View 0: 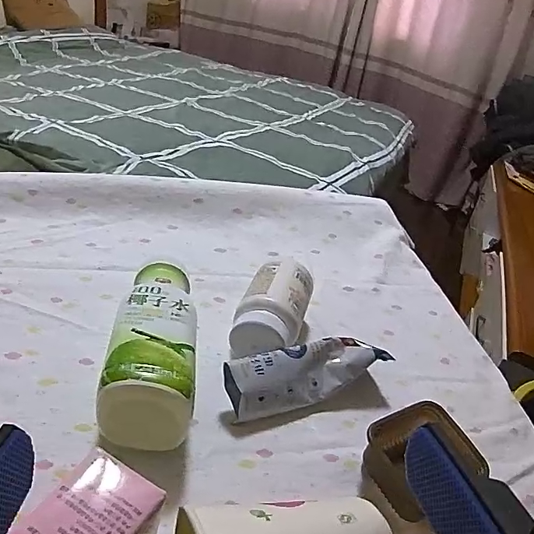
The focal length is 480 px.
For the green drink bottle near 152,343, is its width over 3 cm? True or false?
true
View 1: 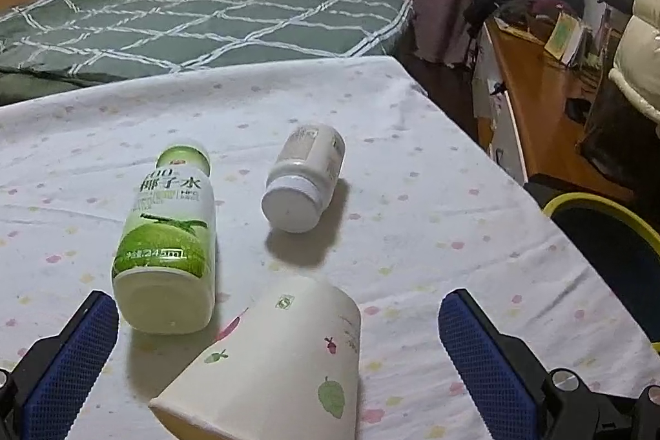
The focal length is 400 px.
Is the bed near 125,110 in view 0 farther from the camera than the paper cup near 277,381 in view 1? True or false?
true
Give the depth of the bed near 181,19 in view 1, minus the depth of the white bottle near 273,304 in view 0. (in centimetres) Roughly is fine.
117 cm
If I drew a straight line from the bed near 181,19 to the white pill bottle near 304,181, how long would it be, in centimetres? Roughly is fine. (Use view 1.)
approx. 147 cm
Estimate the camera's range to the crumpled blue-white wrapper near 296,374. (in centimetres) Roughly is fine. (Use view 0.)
approx. 30 cm
